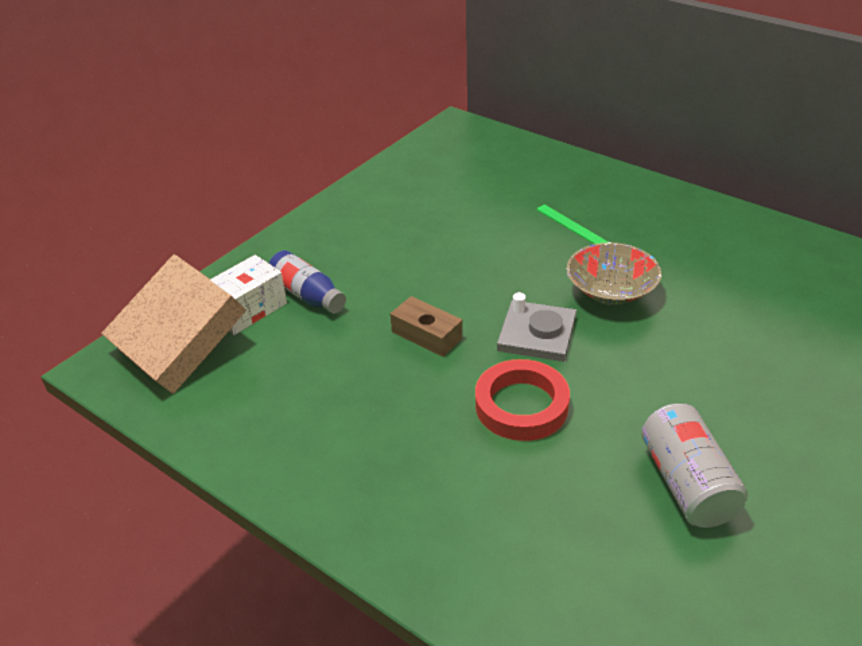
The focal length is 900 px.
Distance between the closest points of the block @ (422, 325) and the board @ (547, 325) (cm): 4.8
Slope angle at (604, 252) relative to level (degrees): 51
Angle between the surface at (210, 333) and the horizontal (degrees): 90
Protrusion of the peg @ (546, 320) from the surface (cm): 1.3
